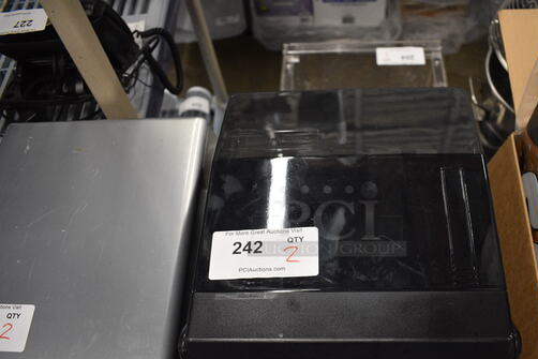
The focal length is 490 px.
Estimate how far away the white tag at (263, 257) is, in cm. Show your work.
Edges: (209, 256), (319, 251)
Physical span ≈ 10.3 cm
Span in the image = √((319 - 209)² + (256 - 251)²) = 110 px
Depth = focal length · physical span / span in the image = 490 · 10.3 / 110 = 45.9 cm
